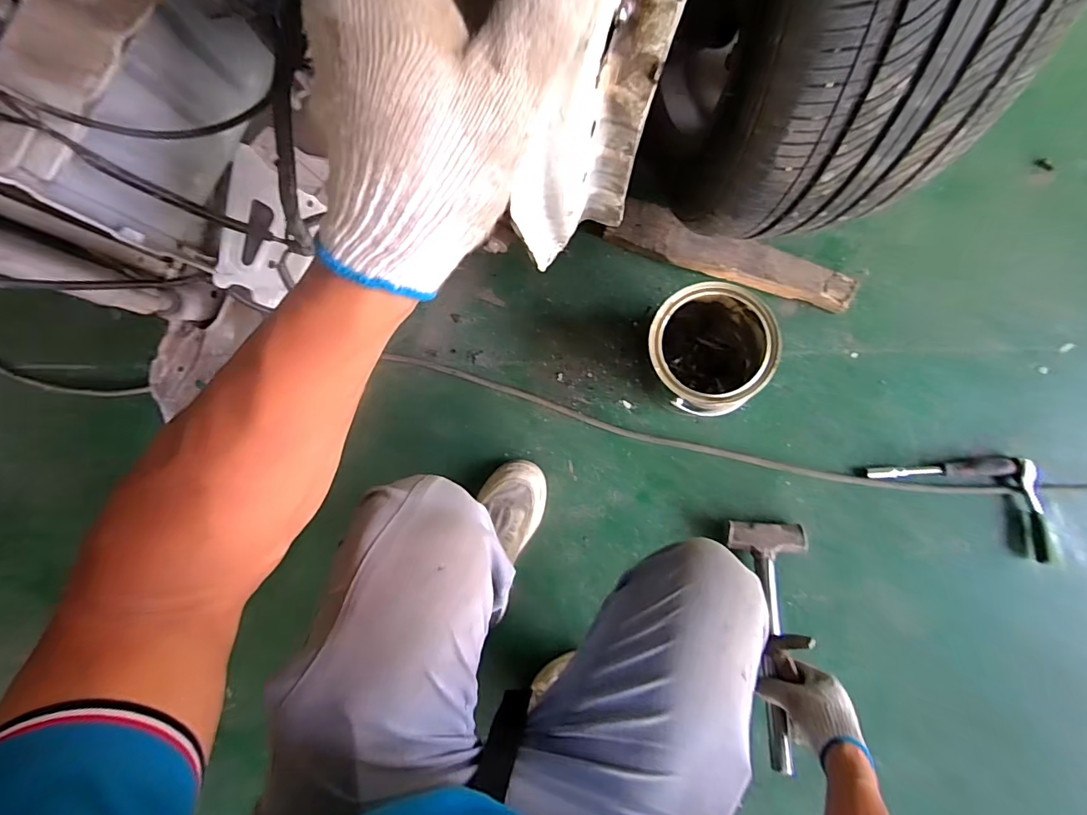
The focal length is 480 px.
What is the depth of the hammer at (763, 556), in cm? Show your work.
Edges: (773, 522), (773, 770)
True size across the view ≈ 34.1 cm
Apparent size = 770 - 522 = 248 px
Distance from the camera = focal length × true size / apparent size = 480 × 34.1 / 248 = 66.0 cm
